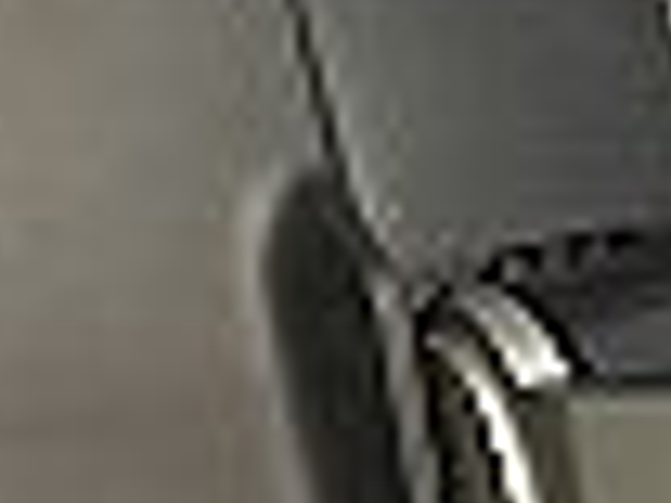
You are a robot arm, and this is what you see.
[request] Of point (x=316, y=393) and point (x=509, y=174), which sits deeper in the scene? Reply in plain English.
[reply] Seen from the camera, of point (x=316, y=393) and point (x=509, y=174) the further one is point (x=509, y=174).
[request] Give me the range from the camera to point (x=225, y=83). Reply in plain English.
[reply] Relative to the camera, point (x=225, y=83) sits at a depth of 42.0 cm.
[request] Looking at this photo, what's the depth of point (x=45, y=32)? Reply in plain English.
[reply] From the lens, point (x=45, y=32) is about 41.2 cm away.
